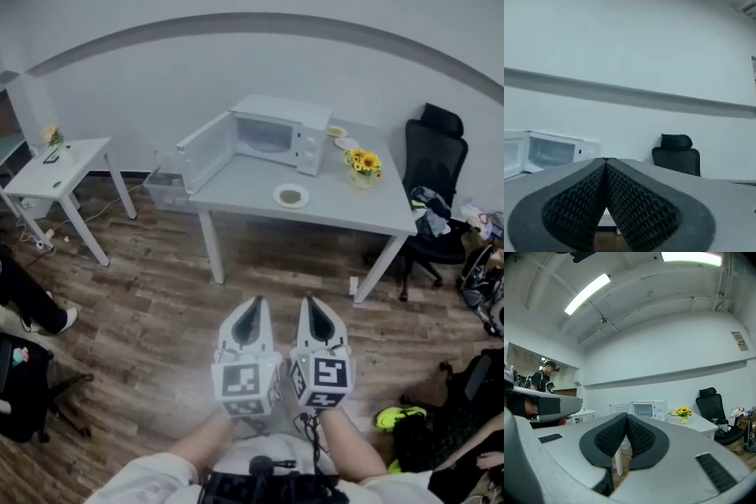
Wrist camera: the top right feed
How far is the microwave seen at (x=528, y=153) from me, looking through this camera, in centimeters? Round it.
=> 92 centimeters.
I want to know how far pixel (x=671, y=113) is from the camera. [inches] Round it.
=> 75 inches.
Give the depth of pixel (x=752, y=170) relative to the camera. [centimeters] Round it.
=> 231 centimeters.
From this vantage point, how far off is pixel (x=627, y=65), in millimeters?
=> 1585 millimeters.
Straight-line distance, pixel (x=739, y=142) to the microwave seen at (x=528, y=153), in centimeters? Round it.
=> 246 centimeters.
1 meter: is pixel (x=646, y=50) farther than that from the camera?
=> Yes.
